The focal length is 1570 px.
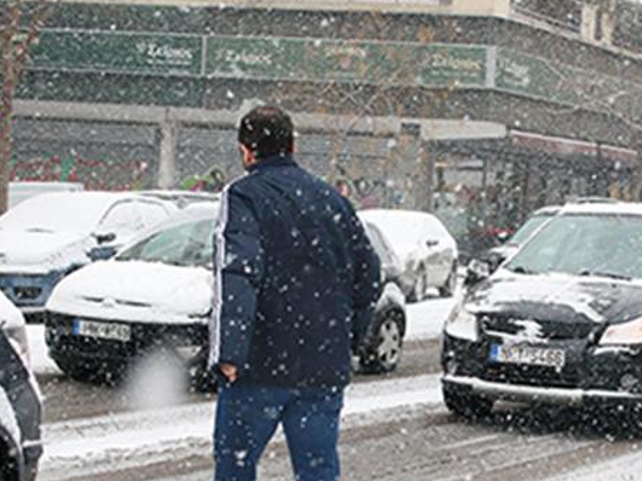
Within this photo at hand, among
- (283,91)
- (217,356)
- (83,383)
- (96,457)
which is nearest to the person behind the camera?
(217,356)

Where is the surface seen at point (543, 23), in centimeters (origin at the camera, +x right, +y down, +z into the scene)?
(574, -560, 4064)

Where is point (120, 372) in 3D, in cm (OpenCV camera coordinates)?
(-166, 109, 1299)

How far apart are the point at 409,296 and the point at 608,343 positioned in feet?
41.7

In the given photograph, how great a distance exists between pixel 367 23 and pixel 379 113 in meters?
2.20

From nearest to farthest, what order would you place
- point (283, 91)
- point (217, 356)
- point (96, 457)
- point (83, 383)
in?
point (217, 356), point (96, 457), point (83, 383), point (283, 91)

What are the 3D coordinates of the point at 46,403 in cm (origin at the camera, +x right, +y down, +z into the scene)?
(-197, 117, 1123)

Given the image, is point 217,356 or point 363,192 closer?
point 217,356

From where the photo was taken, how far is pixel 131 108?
134 ft

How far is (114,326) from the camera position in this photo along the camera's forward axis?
40.1 feet

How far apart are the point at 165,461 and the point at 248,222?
4.22 meters

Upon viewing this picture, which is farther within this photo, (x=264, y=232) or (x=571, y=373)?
(x=571, y=373)

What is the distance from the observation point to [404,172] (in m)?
39.0

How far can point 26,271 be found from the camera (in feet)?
56.6

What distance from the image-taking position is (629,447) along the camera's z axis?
34.6ft

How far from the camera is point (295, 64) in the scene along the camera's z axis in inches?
1508

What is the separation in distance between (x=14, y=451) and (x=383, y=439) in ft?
17.1

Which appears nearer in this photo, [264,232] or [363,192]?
[264,232]

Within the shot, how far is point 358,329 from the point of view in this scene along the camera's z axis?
5.34 metres

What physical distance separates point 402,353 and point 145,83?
24.5 metres

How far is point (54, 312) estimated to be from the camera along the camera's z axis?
12525 millimetres

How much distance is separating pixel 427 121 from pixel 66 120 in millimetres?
9776

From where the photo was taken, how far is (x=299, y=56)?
126 feet
